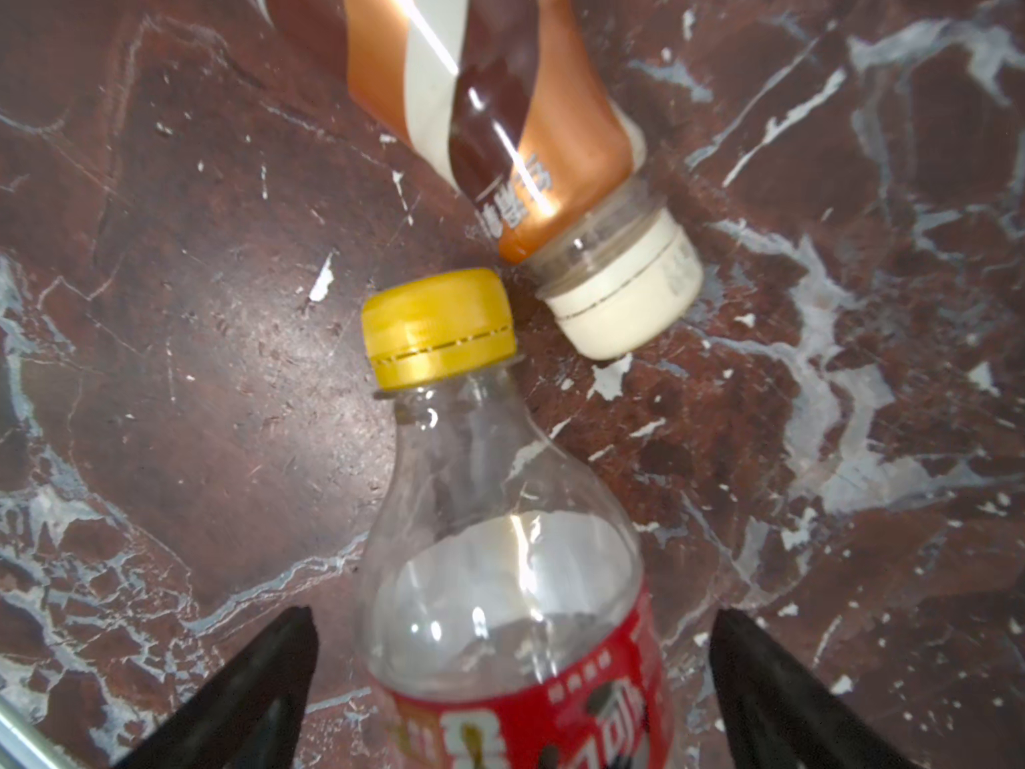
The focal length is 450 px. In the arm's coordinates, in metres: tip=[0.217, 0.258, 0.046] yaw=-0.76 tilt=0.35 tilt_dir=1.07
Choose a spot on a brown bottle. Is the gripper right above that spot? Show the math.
Brown bottle: at (454, 48)
Where the gripper would land: (501, 630)
Error right in the picture ≈ -0.006 m
Error up in the picture ≈ 0.102 m
Picture right, in the arm's axes = (cos(yaw), sin(yaw)) = (cos(-0.76), sin(-0.76)) = (0.725, -0.689)
Picture up, in the arm's axes = (-sin(yaw), cos(yaw)) = (0.689, 0.725)
Move = error right × picture right + error up × picture up = -0.006 × (0.725, -0.689) + 0.102 × (0.689, 0.725) = (0.066, 0.078) m
Target = tip + move = (0.217, 0.258) + (0.066, 0.078) = (0.283, 0.336) m
Length of the move = √(0.066² + 0.078²) = 0.102 m
Lined up (within 0.02 m)? 0.102 ≥ 0.02, so no
